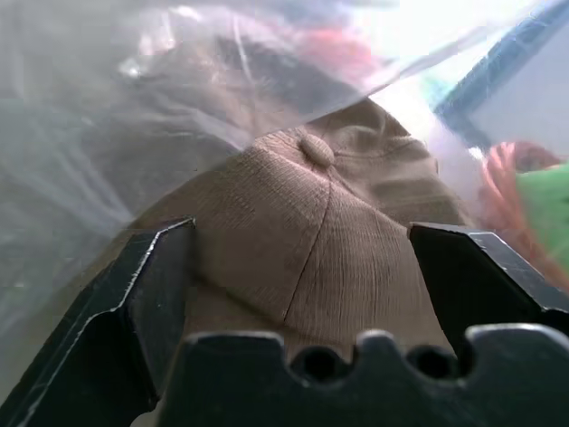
what is distance of the beige cap at (311, 215) to the camera
Answer: approximately 11.2 cm
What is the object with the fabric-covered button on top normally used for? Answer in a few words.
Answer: Wearing on the head
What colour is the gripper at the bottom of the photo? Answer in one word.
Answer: Black
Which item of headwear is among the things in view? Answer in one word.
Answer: Cap
